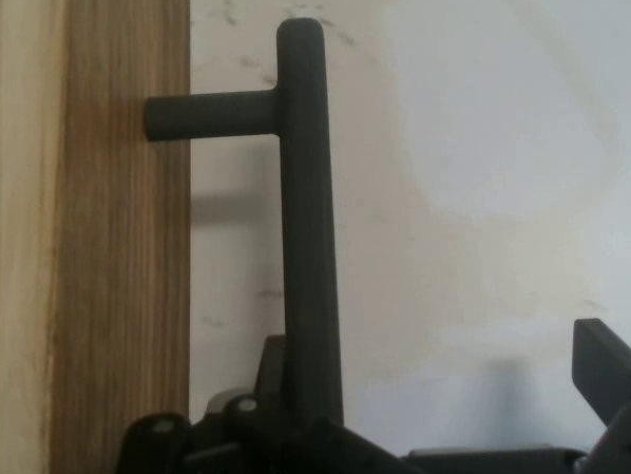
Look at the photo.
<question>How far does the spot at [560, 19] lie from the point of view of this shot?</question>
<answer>26.4 cm</answer>
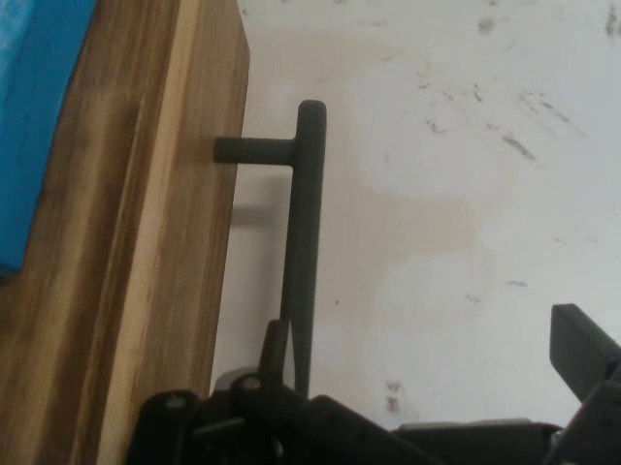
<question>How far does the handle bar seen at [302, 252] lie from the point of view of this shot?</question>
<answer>28.2 cm</answer>
